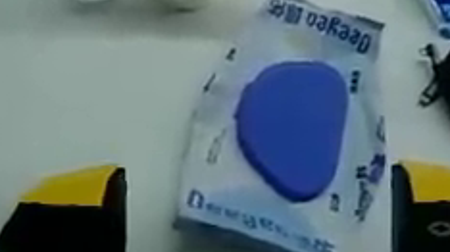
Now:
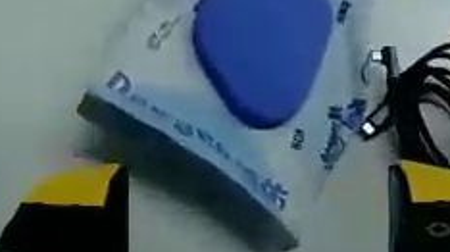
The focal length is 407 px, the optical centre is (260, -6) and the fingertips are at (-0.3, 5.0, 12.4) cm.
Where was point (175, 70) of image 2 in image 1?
[231, 174]
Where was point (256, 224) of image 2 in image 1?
out of view
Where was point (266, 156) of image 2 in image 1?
[312, 222]
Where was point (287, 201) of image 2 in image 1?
out of view
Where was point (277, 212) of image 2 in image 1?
out of view
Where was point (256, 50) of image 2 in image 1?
[285, 138]
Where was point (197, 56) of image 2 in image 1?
[245, 157]
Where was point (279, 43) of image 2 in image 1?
[307, 125]
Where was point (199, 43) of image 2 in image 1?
[244, 146]
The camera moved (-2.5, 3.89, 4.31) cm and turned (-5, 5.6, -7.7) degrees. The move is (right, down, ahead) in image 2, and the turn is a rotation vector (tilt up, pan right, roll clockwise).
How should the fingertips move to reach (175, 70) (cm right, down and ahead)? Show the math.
Match in image 1: (231, 174)
Lens distortion: too large to triangulate
Estimated depth ≈ 17.2 cm
Right of the camera = (x - centre x) * depth / focal length = (175 - 260) * 17.2 / 407 = -3.6 cm
Down from the camera = (y - centre y) * depth / focal length = (70 - (-6)) * 17.2 / 407 = 3.2 cm
Offset = (right, down, depth) - fingertips = (-3.6, 3.2, 17.2) - (-0.3, 5.0, 12.4) = (-3.3, -1.8, 4.8) cm
Between the fingers? no
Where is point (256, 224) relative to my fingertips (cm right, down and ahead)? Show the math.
Match in image 1: out of view, so can't triangulate
Estimated depth ≈ 15.5 cm
Right of the camera ≈ -0.2 cm
Down from the camera ≈ 9.9 cm
Offset = (right, down, depth) - fingertips = (-0.2, 9.9, 15.5) - (-0.3, 5.0, 12.4) = (0.1, 4.9, 3.1) cm
Between the fingers? no
